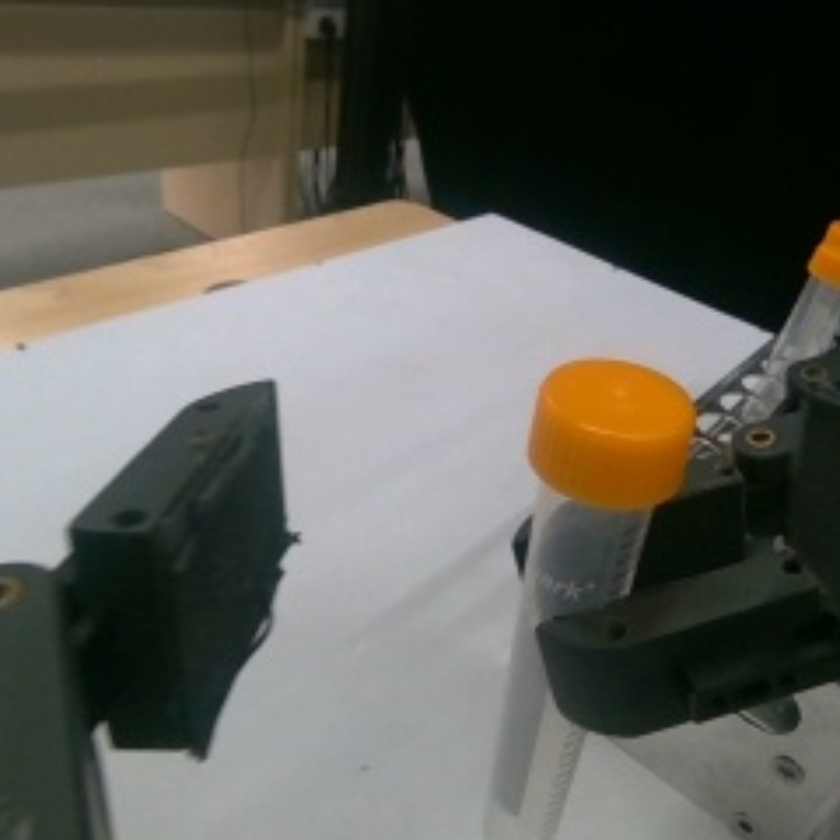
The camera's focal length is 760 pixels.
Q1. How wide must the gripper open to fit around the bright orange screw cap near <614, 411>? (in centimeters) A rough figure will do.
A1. 2 cm

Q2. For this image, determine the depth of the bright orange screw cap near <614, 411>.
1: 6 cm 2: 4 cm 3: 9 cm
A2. 3

